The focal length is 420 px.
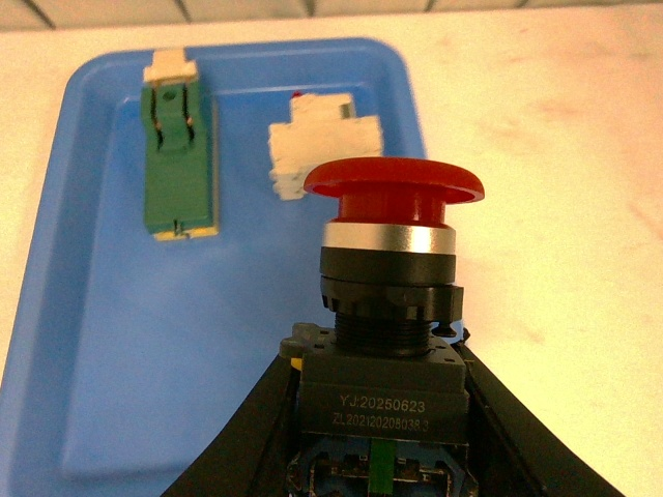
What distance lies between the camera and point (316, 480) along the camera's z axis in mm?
80

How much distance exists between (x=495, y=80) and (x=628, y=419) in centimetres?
27.0

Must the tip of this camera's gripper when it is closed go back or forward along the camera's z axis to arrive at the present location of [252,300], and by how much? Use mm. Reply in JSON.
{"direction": "forward", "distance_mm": 167}

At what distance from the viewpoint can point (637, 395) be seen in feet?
0.826

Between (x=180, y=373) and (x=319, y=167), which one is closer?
(x=319, y=167)

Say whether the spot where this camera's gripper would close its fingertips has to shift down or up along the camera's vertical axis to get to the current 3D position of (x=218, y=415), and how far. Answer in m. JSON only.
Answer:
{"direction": "down", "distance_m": 0.073}

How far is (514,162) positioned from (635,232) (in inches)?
3.87

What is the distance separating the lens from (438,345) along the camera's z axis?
9.2 centimetres

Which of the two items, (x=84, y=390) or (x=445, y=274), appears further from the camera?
(x=84, y=390)

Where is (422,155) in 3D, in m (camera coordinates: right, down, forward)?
(0.061, -0.067, 0.278)

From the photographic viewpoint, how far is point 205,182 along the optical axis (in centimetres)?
27.0

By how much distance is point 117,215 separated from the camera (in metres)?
0.293

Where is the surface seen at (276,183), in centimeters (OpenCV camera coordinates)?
(-3.8, -4.9, 28.6)

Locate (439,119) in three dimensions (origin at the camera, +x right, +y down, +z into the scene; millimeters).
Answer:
(87, -109, 331)

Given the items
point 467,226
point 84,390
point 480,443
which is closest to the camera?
point 480,443

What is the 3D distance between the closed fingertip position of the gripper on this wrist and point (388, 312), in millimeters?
24

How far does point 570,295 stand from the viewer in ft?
0.905

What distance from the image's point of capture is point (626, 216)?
11.81 inches

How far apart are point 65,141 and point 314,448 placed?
11.69 inches

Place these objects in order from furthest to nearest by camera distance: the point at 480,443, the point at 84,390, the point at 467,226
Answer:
the point at 467,226 > the point at 84,390 > the point at 480,443

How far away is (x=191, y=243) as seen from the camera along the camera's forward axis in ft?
0.933

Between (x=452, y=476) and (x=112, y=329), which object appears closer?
(x=452, y=476)

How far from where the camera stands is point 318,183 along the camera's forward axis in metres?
0.088

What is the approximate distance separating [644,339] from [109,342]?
0.343m

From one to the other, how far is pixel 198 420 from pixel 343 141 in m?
0.195

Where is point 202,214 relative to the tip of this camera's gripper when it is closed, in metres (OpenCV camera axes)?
(-0.090, -0.047, 0.161)

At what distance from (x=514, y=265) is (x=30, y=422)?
30.6cm
